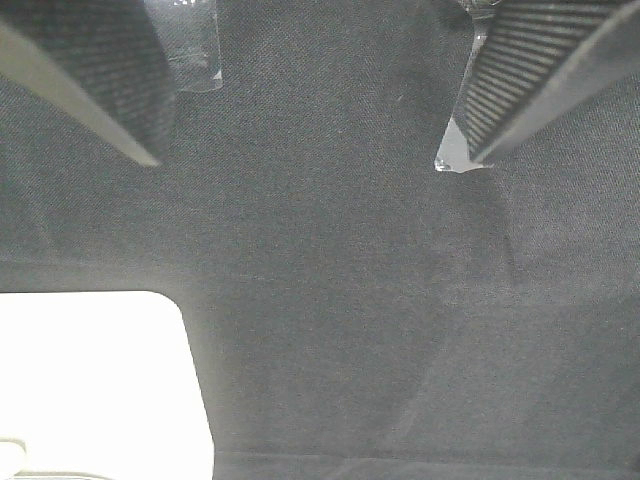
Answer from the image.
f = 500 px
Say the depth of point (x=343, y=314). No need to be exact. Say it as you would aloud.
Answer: five hundred millimetres
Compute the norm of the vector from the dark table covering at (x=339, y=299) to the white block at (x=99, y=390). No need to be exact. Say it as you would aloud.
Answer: two hundred ninety-five millimetres
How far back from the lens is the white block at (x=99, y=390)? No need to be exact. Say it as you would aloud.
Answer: five hundred sixty-two millimetres
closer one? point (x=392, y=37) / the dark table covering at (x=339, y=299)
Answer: point (x=392, y=37)
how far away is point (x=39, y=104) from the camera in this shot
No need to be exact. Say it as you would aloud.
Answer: three hundred sixty-six millimetres
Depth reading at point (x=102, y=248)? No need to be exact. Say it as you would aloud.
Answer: four hundred forty-nine millimetres
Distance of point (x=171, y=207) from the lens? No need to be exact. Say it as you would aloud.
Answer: four hundred twenty-two millimetres
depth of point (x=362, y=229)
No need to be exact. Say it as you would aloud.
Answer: four hundred thirty-five millimetres
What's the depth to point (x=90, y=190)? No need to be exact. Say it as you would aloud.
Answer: four hundred eleven millimetres
